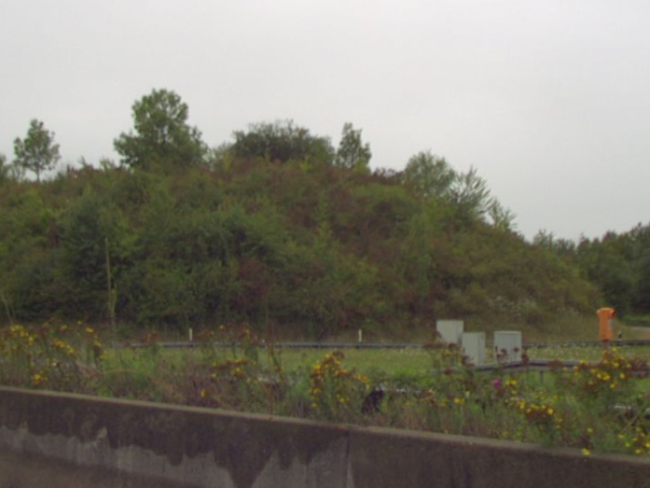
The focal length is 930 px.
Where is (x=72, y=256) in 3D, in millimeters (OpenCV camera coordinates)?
(-15532, 706, 55802)

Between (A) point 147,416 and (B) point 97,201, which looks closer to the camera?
(A) point 147,416

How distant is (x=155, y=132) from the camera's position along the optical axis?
247 feet

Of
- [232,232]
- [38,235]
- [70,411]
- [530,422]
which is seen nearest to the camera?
[530,422]

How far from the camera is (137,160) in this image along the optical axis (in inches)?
2962

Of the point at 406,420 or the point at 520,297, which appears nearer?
the point at 406,420

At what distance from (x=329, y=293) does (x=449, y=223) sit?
817 inches

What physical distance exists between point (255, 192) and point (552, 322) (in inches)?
918

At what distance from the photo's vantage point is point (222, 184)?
235ft

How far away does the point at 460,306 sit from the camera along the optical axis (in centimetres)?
6384

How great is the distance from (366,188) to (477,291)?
1529 cm

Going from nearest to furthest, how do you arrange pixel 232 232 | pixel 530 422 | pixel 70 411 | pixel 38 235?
pixel 530 422 < pixel 70 411 < pixel 232 232 < pixel 38 235

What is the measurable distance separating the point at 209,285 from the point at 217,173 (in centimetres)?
2280

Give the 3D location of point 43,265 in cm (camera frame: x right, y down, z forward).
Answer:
(-1811, 128, 5817)

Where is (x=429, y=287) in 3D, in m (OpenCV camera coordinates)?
(6.92, 2.91, 63.77)

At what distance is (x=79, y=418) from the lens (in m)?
6.08

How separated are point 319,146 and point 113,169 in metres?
18.7

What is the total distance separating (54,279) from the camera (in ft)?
185

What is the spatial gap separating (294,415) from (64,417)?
1.58 metres

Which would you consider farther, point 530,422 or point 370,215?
point 370,215

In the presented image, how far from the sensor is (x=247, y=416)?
6.16 metres

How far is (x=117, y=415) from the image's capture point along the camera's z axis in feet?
19.1

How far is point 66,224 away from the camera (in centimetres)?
5765
